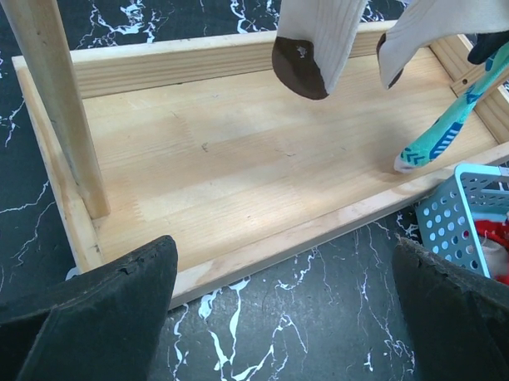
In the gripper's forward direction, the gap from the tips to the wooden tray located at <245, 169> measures 18.3 cm.
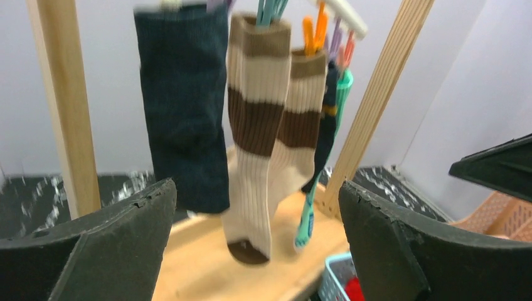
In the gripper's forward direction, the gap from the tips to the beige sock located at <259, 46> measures 13.6 cm.
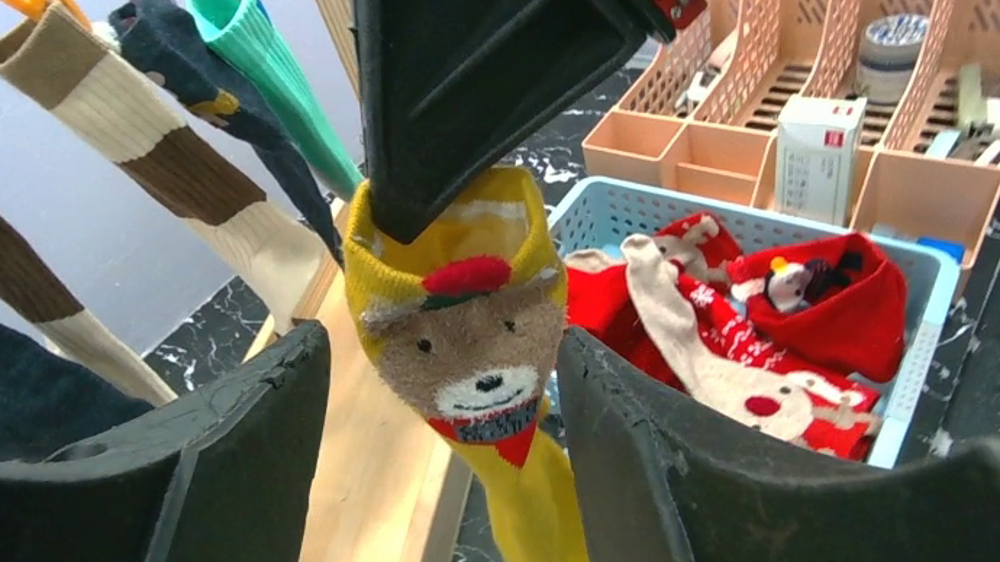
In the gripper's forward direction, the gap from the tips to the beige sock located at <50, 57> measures 16.1 cm.
